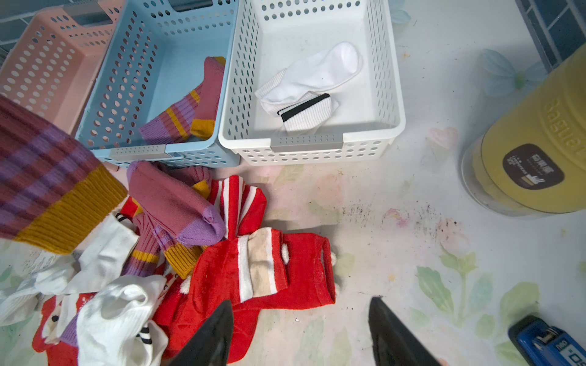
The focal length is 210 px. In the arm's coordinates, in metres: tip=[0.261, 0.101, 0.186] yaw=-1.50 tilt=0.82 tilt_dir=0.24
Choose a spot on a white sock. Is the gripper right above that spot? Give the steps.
White sock: at (102, 260)
Spot straight below the gripper: (319, 284)
Offset right in the image ≈ -0.294 m
Offset up in the image ≈ 0.022 m
Image right, in the arm's axes = (cos(yaw), sin(yaw)) = (cos(-1.50), sin(-1.50)) = (0.071, -0.997)
Image up, in the arm's axes = (-sin(yaw), cos(yaw)) = (0.997, 0.071)
Move = offset right * image right + offset up * image up = -0.294 * (0.071, -0.997) + 0.022 * (0.997, 0.071) = (0.001, 0.295) m
New position = tip + move = (0.261, 0.101) + (0.001, 0.295) = (0.262, 0.396) m
Length of the move = sqrt(0.001^2 + 0.295^2) = 0.295 m
Lined up (within 0.02 m)? 0.295 >= 0.02, so no
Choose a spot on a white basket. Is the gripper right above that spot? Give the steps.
White basket: at (285, 31)
Spot straight below the gripper: (319, 284)
Offset right in the image ≈ -0.054 m
Offset up in the image ≈ 0.414 m
Image right, in the arm's axes = (cos(yaw), sin(yaw)) = (cos(-1.50), sin(-1.50)) = (0.071, -0.997)
Image up, in the arm's axes = (-sin(yaw), cos(yaw)) = (0.997, 0.071)
Move = offset right * image right + offset up * image up = -0.054 * (0.071, -0.997) + 0.414 * (0.997, 0.071) = (0.409, 0.083) m
New position = tip + move = (0.261, 0.101) + (0.409, 0.083) = (0.670, 0.184) m
Length of the move = sqrt(0.409^2 + 0.083^2) = 0.417 m
Lined up (within 0.02 m)? 0.417 >= 0.02, so no
